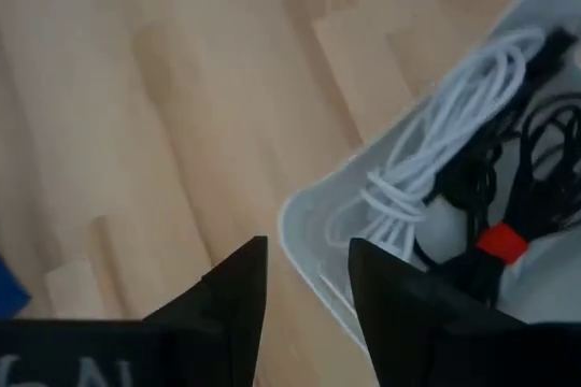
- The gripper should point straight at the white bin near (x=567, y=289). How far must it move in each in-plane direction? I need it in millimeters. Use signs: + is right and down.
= [165, 71]
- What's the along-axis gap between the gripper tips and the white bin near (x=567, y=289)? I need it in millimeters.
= 84
